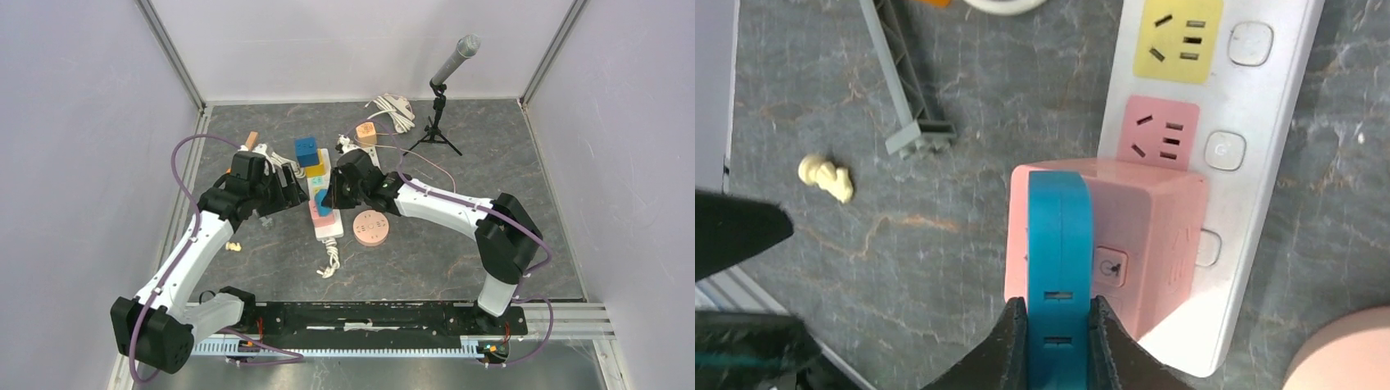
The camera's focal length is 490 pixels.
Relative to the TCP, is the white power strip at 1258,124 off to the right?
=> yes
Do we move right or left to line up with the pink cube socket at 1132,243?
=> right
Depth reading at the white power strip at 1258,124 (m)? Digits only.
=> 0.195
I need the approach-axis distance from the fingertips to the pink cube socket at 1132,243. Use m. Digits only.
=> 0.023
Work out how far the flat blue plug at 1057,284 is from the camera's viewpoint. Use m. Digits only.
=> 0.124
